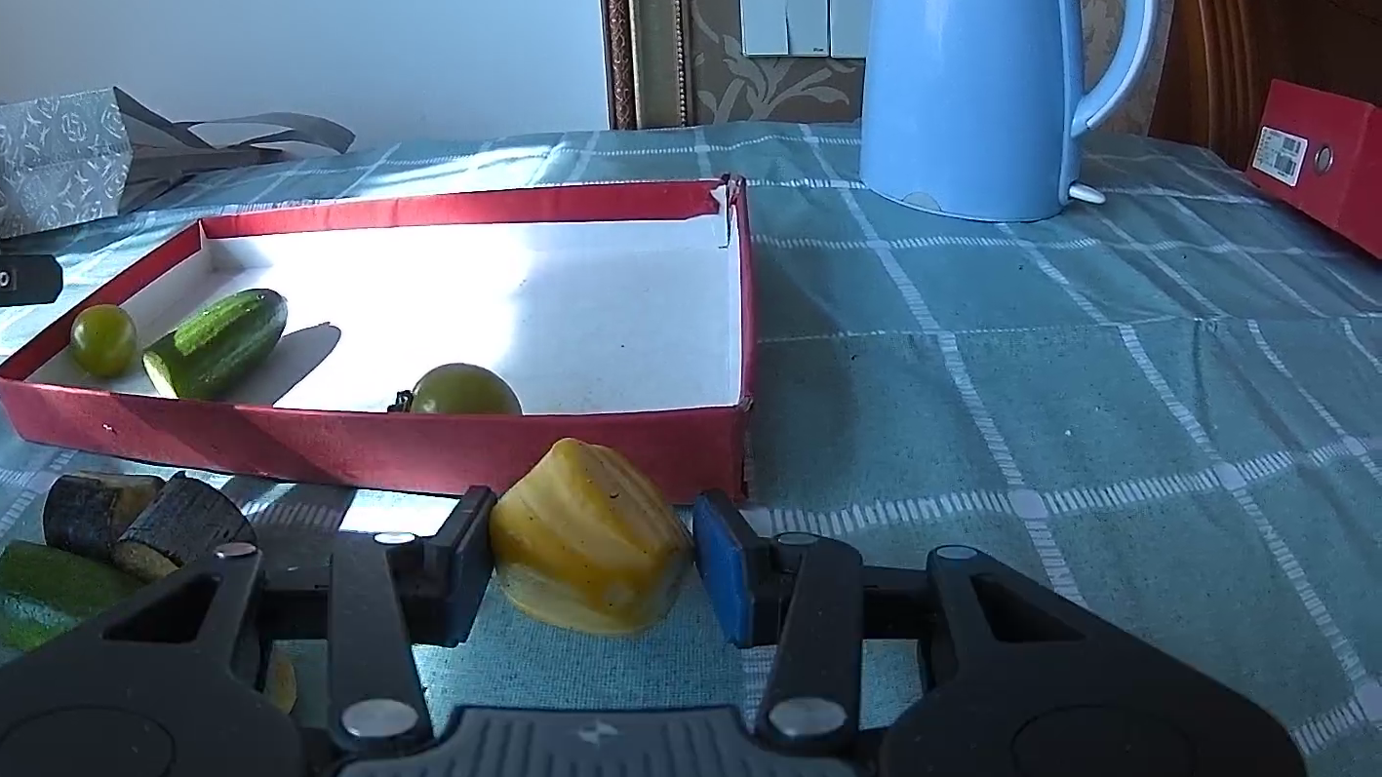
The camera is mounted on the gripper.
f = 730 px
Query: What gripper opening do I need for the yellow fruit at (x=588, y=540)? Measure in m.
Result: 0.035 m
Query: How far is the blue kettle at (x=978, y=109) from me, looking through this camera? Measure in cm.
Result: 37.7 cm
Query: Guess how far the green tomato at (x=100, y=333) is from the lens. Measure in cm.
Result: 28.4 cm
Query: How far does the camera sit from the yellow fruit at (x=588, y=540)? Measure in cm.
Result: 12.2 cm
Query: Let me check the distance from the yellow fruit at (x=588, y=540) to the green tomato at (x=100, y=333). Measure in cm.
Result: 28.3 cm
